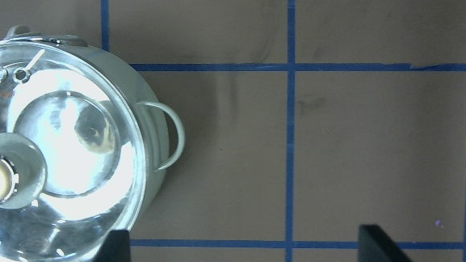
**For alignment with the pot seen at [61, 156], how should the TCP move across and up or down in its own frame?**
18.3 cm left / 3.3 cm down

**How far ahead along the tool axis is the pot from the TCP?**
25.8 cm

